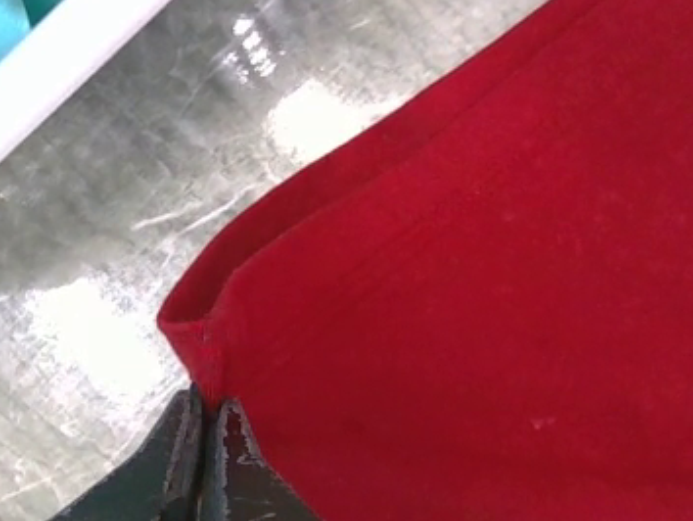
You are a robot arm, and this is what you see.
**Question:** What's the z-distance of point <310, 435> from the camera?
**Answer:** Around 0.221 meters.

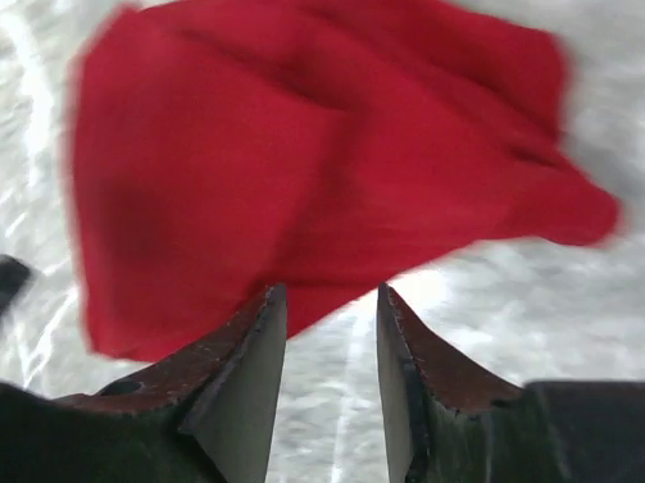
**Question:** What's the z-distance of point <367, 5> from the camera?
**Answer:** Around 0.215 meters.

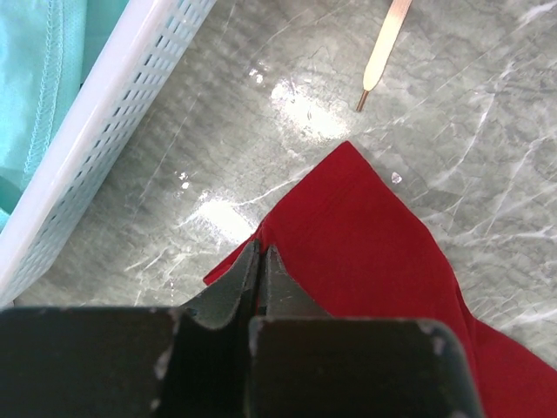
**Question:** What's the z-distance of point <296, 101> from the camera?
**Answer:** Around 0.222 meters.

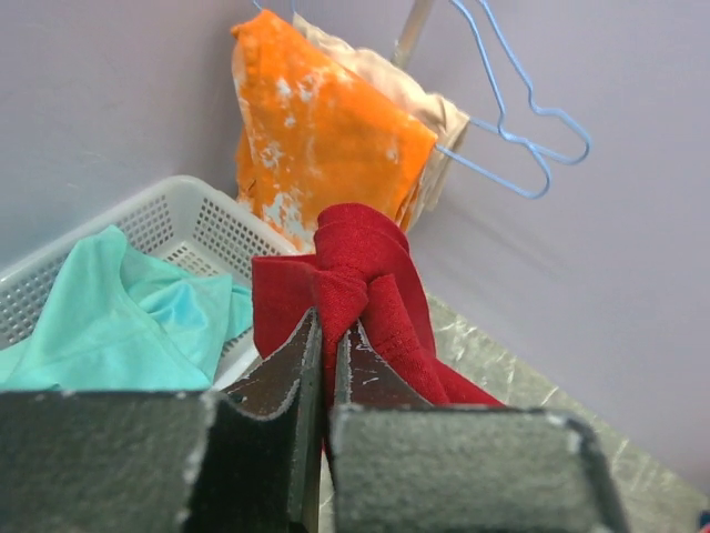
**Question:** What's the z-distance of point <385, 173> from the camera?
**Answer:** Around 0.474 meters.

